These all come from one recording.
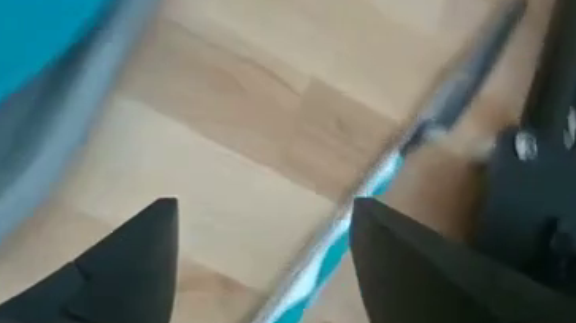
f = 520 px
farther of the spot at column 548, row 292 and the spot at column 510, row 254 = spot at column 510, row 254
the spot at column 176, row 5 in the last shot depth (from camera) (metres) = 0.193
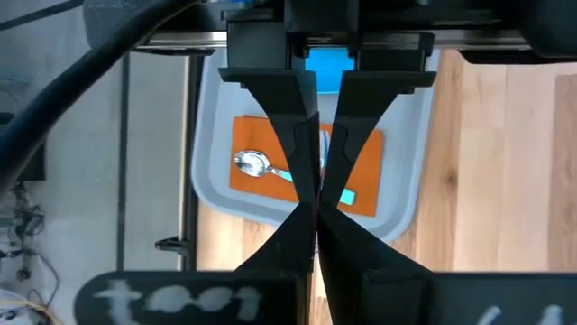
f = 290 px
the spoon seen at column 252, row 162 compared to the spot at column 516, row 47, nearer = spot at column 516, row 47
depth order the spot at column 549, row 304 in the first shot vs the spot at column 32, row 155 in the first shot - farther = spot at column 32, row 155 in the first shot
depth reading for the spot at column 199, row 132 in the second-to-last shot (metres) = 0.194
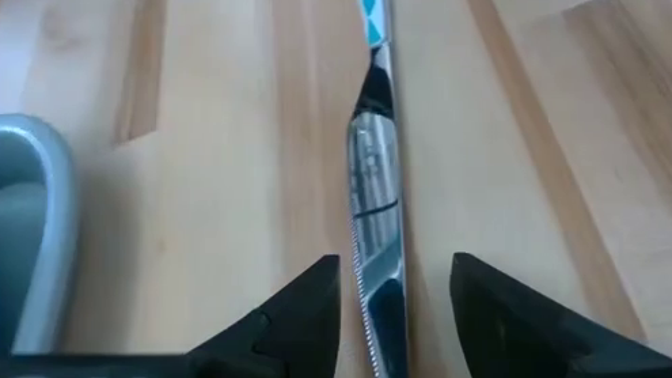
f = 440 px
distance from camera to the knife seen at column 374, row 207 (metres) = 0.123
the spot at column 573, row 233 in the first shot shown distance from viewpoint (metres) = 0.227
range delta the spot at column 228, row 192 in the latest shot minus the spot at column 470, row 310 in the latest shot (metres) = 0.070
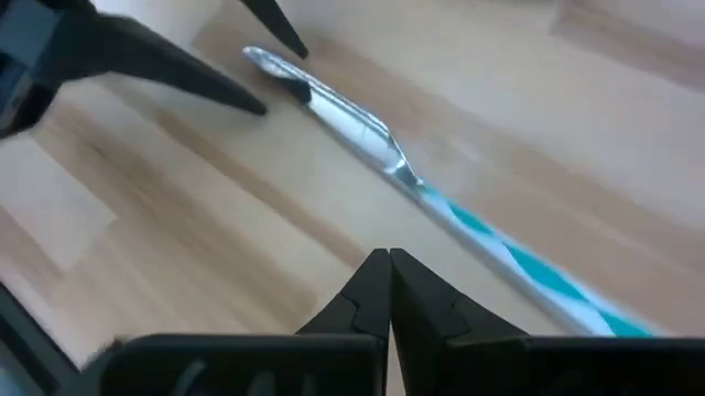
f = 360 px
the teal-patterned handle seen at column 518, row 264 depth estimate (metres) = 0.133
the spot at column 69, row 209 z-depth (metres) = 0.172
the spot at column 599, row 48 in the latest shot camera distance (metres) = 0.152
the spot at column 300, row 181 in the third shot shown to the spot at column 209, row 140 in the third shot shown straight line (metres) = 0.049
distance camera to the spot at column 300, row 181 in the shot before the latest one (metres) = 0.148
